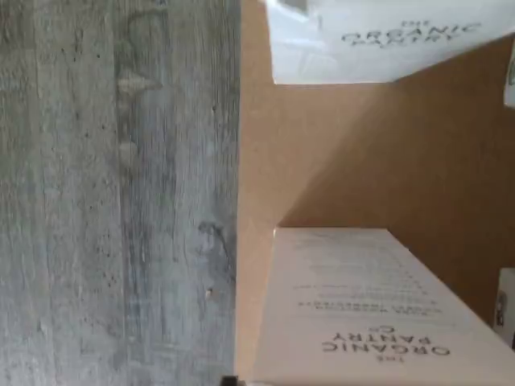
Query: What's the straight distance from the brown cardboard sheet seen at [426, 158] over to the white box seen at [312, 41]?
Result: 16.8 cm
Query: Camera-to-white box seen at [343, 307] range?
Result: 14.7 cm
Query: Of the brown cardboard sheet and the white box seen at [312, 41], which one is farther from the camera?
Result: the brown cardboard sheet
